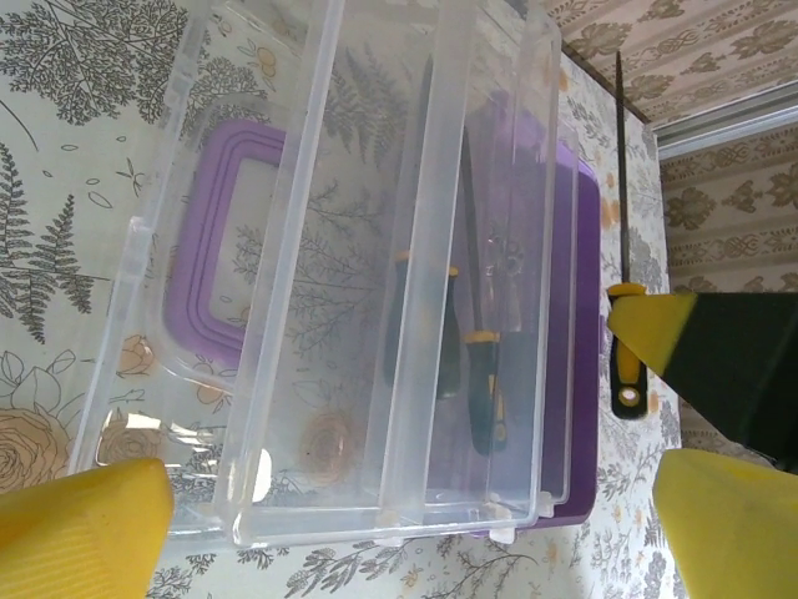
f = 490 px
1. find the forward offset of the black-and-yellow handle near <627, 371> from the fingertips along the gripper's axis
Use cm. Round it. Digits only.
12
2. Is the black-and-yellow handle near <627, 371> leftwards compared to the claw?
no
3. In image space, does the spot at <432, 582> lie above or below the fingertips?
below
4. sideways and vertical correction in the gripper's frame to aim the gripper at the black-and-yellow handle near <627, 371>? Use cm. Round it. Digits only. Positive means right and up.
[10, -5]
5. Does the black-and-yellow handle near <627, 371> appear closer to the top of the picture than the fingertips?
yes
